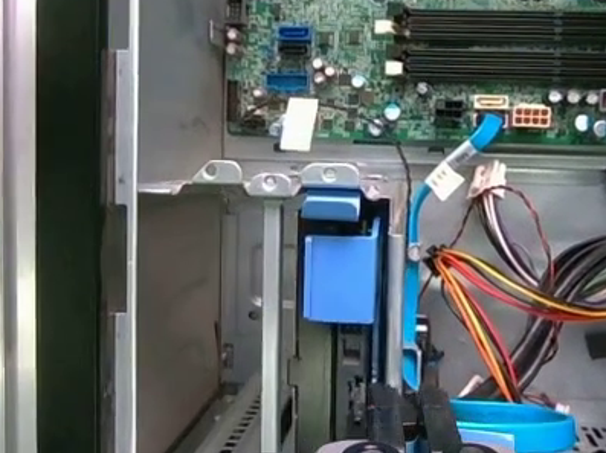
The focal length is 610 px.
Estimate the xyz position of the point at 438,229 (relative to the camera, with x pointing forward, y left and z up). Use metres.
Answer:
(0.321, -0.073, -0.002)

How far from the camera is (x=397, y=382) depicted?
0.634 feet

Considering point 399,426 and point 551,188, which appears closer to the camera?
point 399,426

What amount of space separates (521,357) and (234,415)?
0.136 m

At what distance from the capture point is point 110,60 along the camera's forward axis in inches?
6.88

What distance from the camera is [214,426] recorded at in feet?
0.933

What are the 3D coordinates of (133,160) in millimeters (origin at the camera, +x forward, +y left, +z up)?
(178, 48, 19)

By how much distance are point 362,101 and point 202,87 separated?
0.081 meters

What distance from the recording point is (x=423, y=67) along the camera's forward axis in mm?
297

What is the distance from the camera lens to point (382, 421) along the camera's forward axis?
0.463 feet

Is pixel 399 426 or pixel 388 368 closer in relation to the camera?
pixel 399 426

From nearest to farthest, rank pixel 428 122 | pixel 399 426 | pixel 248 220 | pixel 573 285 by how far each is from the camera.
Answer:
pixel 399 426, pixel 573 285, pixel 428 122, pixel 248 220

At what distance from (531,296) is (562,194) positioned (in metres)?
0.088

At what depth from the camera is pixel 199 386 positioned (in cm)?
30.4

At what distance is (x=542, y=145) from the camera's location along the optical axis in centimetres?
30.0

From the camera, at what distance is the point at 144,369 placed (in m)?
0.242

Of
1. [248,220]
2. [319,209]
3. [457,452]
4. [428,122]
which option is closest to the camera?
[457,452]

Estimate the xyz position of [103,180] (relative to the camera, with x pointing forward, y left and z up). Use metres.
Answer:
(0.177, 0.056, 0.013)

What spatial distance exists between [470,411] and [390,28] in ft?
0.584

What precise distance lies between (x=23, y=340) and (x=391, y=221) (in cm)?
28.2

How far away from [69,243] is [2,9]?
251 mm

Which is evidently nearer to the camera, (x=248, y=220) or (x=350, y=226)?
(x=350, y=226)

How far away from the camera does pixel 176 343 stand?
0.278 m
